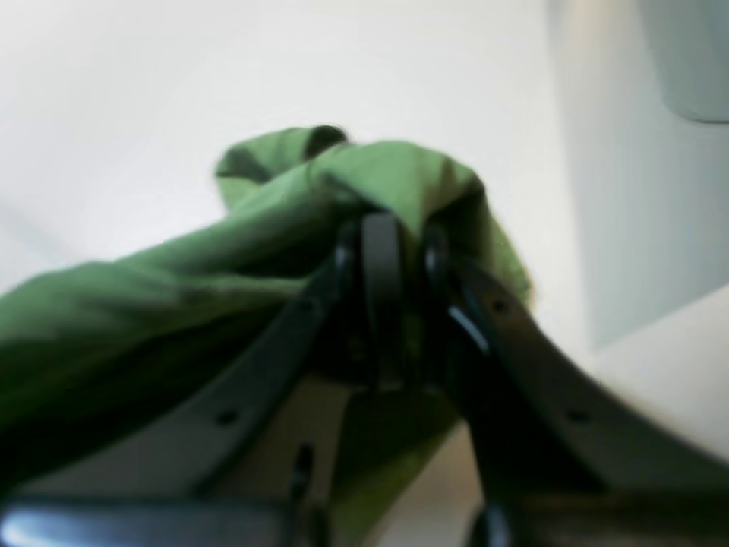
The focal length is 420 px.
So how far away from us is point [307, 422] in this picture?
A: 0.038 m
B: 0.075 m
-> B
Please tell me the depth of point [683, 106] as seen from the camera.
A: 0.311 m
B: 0.197 m
-> A
How far is point [320, 321] from me, looking through this camera?
A: 0.018 m
B: 0.009 m
C: 0.039 m
D: 0.083 m
-> D
